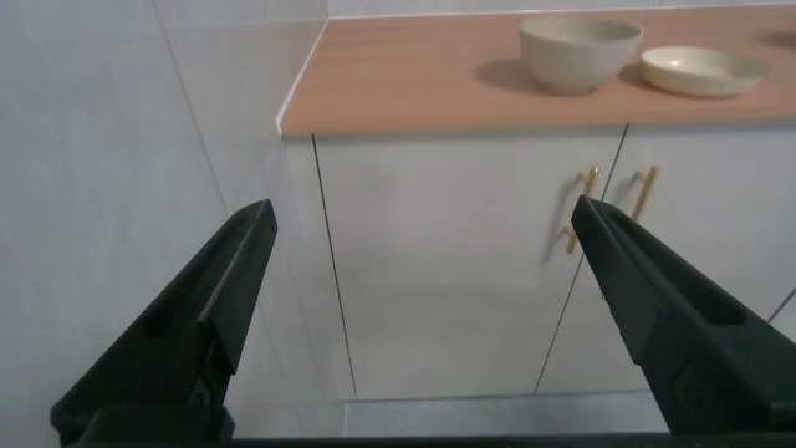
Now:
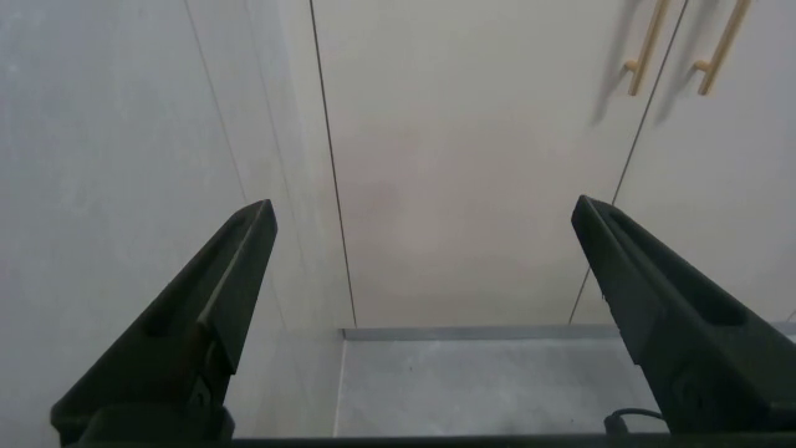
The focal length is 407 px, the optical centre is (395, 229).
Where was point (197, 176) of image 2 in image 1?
[259, 409]
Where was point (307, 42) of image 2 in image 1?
[317, 226]
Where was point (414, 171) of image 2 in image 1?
[403, 297]
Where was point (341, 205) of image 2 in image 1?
[345, 320]
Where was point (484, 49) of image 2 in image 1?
[453, 224]
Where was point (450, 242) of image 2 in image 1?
[434, 340]
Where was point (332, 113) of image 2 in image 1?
[337, 265]
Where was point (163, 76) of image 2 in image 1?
[243, 373]
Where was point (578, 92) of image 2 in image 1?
[529, 246]
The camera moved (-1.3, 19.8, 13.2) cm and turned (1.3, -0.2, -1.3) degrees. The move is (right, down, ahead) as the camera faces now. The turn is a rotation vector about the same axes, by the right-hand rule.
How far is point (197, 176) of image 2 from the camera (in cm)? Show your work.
Match in image 1: (259, 409)
Lens distortion: small
Corrected for the turn = (259, 409) rotated by (-1.3, 0.2, 1.3) degrees = (255, 417)
Shift in y = 417 - 176 = 241 px
Pixels from centre = 417 - 229 = 188 px
Depth = (focal length × move down - pixels from centre × move ahead) / shift = (407 × 19.8 - 188 × 13.2) / 241 = (8058.6 - 2481.6) / 241 = 5577 / 241 = 23.1 cm
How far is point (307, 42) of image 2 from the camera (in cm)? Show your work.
Match in image 1: (317, 226)
Lens distortion: small
Corrected for the turn = (317, 226) rotated by (-1.3, 0.2, 1.3) degrees = (318, 233)
Shift in y = 233 - 42 = 191 px
Pixels from centre = 233 - 229 = 4 px
Depth = (focal length × move down - pixels from centre × move ahead) / shift = (407 × 19.8 - 4 × 13.2) / 191 = (8058.6 - 52.8) / 191 = 8005.8 / 191 = 41.9 cm
